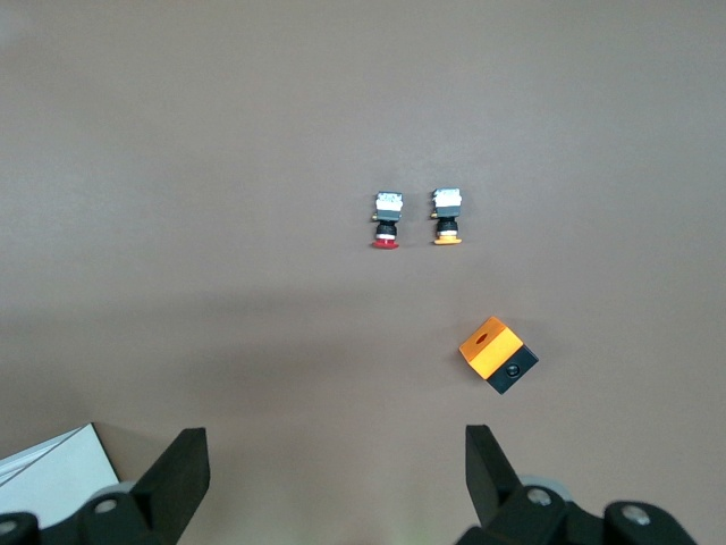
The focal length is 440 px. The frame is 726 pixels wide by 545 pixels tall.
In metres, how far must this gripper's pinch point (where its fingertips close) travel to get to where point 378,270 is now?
0.494

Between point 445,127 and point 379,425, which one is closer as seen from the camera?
point 445,127

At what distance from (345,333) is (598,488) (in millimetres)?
471

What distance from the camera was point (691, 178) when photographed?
62.4 centimetres

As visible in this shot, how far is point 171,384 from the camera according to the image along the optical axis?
26.82 inches

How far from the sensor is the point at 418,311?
658 mm

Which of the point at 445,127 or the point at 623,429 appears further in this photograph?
the point at 623,429

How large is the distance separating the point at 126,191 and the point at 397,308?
1.438 ft

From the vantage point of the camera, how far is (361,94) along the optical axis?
0.621 m

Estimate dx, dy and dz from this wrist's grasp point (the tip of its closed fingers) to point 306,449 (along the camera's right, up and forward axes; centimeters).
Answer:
(-8.2, -21.6, 52.6)

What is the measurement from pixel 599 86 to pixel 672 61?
4.04 inches

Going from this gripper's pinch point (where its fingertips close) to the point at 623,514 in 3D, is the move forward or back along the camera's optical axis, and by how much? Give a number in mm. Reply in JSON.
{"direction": "back", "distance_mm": 67}

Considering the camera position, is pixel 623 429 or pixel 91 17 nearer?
pixel 91 17

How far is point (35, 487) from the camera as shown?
0.553 metres

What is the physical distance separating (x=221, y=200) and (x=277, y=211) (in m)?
0.084

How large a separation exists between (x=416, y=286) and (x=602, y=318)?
11.14 inches

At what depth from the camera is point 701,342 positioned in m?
0.654

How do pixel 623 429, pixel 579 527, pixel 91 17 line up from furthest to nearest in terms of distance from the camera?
1. pixel 623 429
2. pixel 91 17
3. pixel 579 527

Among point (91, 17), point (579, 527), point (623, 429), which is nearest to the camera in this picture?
point (579, 527)

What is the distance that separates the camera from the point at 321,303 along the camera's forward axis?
660 mm

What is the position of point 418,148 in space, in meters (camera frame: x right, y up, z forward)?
(0.075, 0.181, 0.629)

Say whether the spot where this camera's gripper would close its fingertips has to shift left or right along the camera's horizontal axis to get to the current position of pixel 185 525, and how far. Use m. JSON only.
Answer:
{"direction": "left", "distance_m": 0.045}

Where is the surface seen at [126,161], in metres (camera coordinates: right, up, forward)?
(-0.352, 0.165, 0.641)

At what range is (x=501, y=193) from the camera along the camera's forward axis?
63.4 centimetres

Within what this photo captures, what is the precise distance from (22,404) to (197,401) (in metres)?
0.284

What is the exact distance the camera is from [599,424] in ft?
2.210

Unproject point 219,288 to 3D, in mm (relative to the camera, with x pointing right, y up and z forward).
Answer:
(-220, -22, 661)
